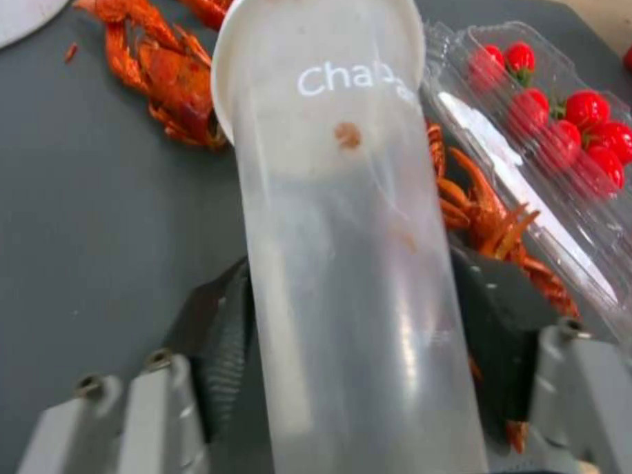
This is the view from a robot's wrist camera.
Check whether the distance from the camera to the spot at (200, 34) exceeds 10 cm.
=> Yes
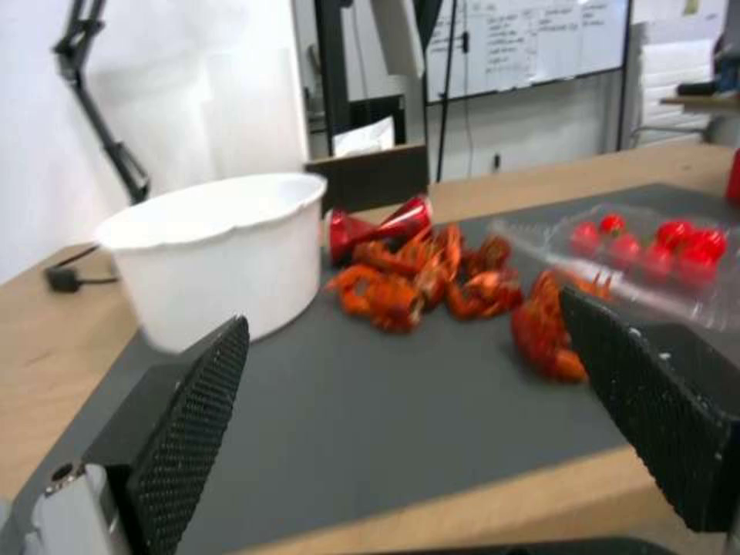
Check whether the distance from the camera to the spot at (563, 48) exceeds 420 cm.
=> No
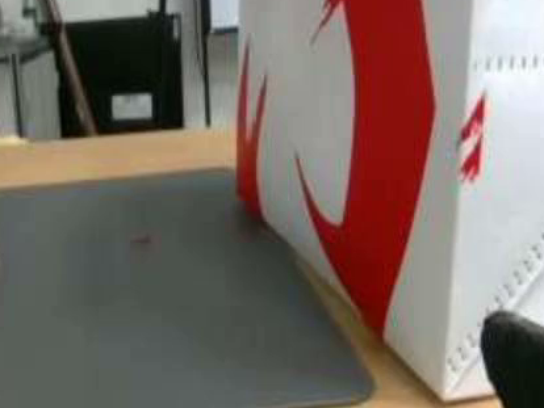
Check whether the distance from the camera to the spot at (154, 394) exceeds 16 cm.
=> Yes
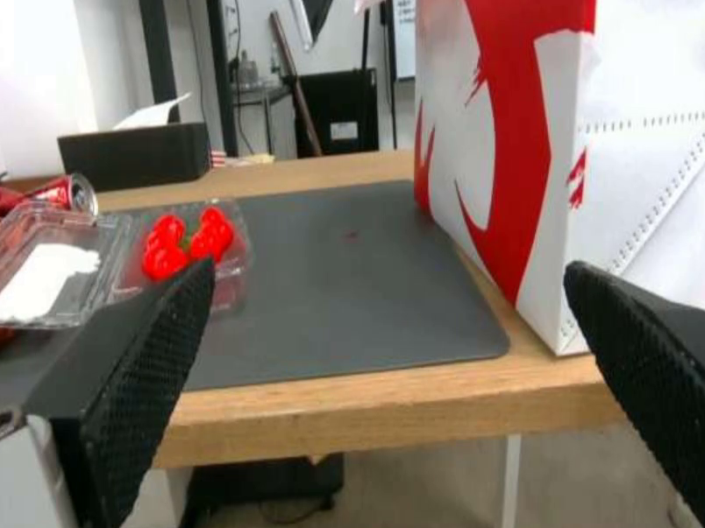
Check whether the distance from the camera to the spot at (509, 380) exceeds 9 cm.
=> Yes
